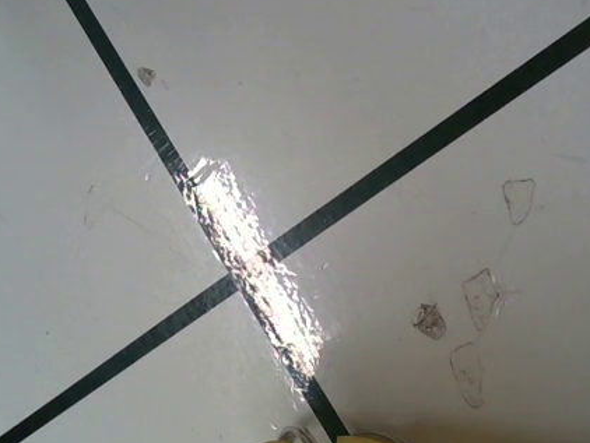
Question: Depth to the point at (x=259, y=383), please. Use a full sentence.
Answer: By my estimate, the point at (x=259, y=383) is 10.7 cm from the camera.

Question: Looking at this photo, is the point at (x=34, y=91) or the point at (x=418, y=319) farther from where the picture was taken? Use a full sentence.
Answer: Measured from the camera, the farther of the point at (x=34, y=91) and the point at (x=418, y=319) is the point at (x=34, y=91).

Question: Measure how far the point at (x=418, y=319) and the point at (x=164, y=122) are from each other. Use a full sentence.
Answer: The 3D distance between the point at (x=418, y=319) and the point at (x=164, y=122) comes to 6.4 cm.

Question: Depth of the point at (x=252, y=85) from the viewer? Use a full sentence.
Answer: The estimated depth of the point at (x=252, y=85) from the camera is 10.8 cm.

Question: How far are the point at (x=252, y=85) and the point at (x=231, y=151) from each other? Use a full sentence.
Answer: Measured point to point, the point at (x=252, y=85) and the point at (x=231, y=151) are 1.3 cm apart.

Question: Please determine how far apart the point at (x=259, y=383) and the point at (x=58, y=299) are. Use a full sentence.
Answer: The segment joining the point at (x=259, y=383) and the point at (x=58, y=299) has a length of 5.2 cm.

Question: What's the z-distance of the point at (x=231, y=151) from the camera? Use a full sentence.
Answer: The point at (x=231, y=151) has a depth from the camera of 10.9 cm.

